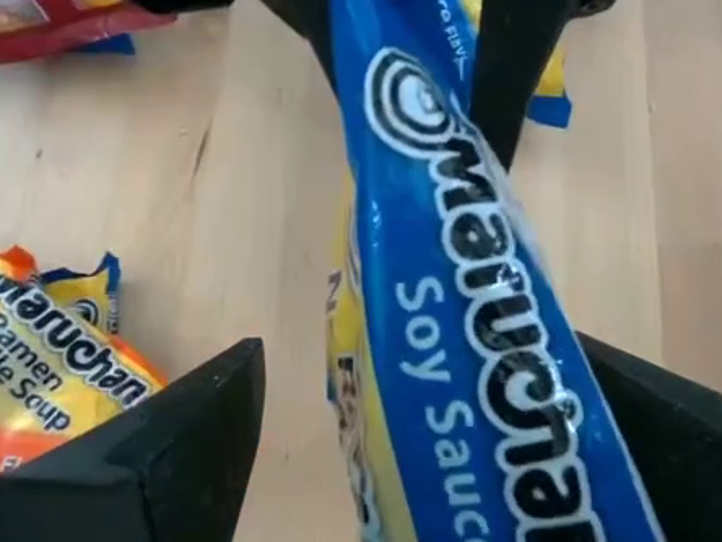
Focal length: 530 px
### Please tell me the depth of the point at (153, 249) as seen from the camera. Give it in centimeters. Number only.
26.6

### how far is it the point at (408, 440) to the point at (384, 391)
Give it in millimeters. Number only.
7

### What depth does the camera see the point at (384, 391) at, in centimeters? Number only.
6.7

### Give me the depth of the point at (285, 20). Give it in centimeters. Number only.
13.4

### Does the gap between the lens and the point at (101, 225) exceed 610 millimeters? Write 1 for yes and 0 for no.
0

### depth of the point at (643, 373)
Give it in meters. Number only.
0.087

